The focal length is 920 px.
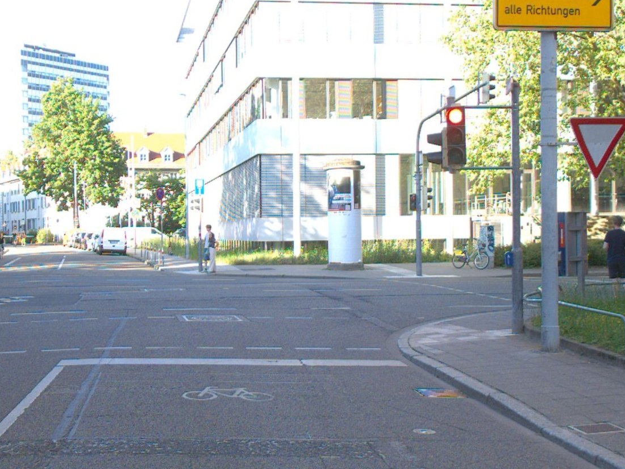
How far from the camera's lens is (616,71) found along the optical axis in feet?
111

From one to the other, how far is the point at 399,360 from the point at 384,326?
391cm

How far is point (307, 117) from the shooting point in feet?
172

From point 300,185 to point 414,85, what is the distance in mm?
9597

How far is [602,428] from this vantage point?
7535 mm

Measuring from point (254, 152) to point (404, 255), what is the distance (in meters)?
11.0

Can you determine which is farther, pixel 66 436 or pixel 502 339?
pixel 502 339

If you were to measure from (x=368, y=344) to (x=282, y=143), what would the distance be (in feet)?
113

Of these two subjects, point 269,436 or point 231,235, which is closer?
point 269,436

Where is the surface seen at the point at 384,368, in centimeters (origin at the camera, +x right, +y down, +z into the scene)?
(86, 152, 1110)

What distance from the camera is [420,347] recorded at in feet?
42.1

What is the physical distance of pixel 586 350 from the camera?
1117 cm

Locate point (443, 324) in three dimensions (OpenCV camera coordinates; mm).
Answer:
(2189, 1453, 15687)

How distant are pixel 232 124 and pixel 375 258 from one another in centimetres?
2154

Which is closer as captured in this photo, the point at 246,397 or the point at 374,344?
the point at 246,397

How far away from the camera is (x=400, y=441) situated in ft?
23.8

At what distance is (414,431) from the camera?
7.52 m

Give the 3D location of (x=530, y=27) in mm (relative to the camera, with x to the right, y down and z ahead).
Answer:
(2662, -2420, 11494)

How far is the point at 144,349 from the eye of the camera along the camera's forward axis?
12.1 metres

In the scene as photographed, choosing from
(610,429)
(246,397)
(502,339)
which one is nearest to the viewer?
(610,429)

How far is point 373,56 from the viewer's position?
4819 centimetres

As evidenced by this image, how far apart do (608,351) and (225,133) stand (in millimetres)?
52476

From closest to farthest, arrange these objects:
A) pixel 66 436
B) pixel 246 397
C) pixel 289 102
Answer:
1. pixel 66 436
2. pixel 246 397
3. pixel 289 102
